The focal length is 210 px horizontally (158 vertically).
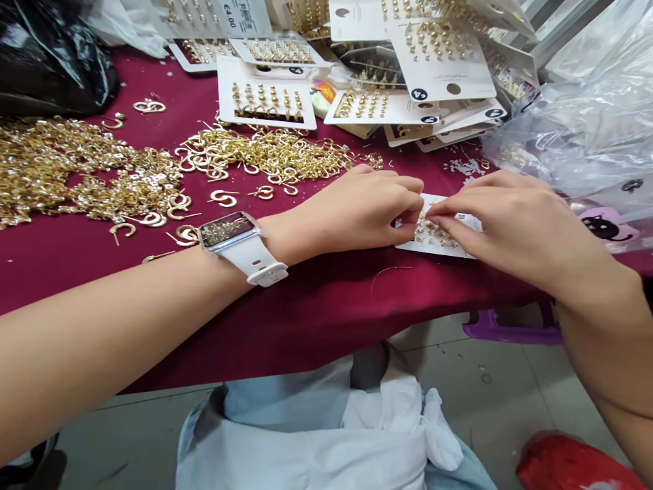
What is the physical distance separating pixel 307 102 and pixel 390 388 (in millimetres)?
430

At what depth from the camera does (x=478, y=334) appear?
887 millimetres

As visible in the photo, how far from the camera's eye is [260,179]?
18.7cm

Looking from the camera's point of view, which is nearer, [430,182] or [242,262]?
[242,262]

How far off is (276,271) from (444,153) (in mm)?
280

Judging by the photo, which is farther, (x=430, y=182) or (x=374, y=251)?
(x=430, y=182)

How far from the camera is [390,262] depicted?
17.6 cm

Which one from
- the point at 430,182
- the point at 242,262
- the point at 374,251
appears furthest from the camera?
the point at 430,182

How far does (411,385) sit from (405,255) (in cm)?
23.7

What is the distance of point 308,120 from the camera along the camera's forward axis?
0.696ft

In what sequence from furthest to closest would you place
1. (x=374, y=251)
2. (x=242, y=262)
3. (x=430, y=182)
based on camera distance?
(x=430, y=182) → (x=374, y=251) → (x=242, y=262)

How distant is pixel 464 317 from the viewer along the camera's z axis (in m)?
0.966

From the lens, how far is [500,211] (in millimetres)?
114

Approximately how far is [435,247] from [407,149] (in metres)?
0.157

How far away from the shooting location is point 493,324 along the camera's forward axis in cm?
80.1

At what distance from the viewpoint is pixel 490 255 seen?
5.11 inches

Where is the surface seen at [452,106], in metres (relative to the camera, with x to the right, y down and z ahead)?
(0.126, -0.183, 0.202)

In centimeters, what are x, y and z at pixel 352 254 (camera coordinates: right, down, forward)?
(2.1, 1.0, 17.2)

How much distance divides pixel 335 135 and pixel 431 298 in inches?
9.14

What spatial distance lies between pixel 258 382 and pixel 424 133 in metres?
0.364

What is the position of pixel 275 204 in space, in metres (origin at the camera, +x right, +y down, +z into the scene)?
(-0.041, -0.044, 0.181)

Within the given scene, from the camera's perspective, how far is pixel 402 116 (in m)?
0.196
